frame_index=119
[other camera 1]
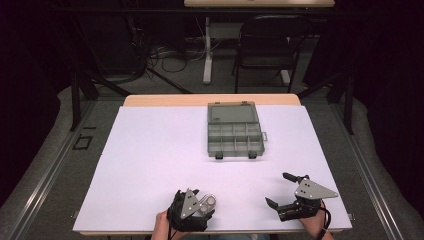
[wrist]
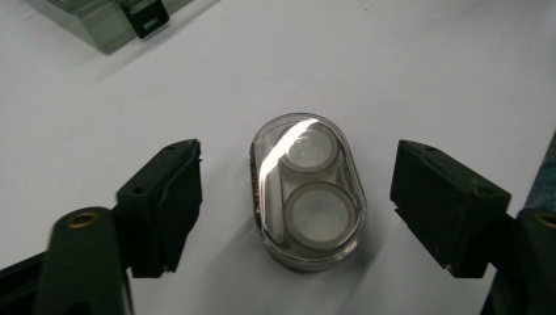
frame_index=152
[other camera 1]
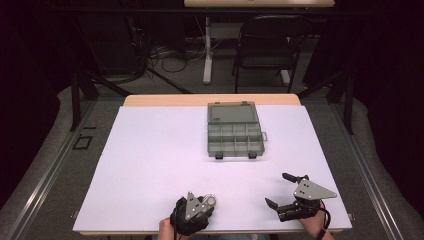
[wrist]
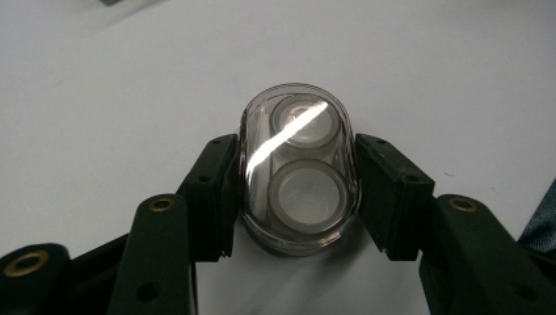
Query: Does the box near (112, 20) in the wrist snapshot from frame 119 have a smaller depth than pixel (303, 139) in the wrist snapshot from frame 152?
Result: Nope
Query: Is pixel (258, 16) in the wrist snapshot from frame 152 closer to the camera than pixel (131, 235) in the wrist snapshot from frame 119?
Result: Nope
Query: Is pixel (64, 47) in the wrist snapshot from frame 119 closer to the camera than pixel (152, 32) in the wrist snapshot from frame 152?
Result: Nope
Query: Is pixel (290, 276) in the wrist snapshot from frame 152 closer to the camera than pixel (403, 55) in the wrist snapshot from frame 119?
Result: Yep
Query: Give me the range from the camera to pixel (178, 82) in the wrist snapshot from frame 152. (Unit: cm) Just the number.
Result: 14.4
